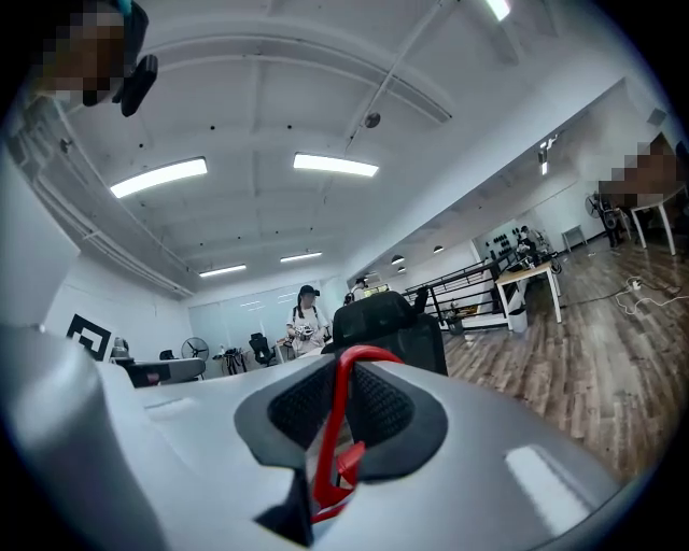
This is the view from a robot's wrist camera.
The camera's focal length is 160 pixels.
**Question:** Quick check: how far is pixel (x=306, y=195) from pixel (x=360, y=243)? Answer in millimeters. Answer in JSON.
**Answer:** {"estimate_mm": 2312}

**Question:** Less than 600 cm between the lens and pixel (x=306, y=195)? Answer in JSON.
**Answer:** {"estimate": true}

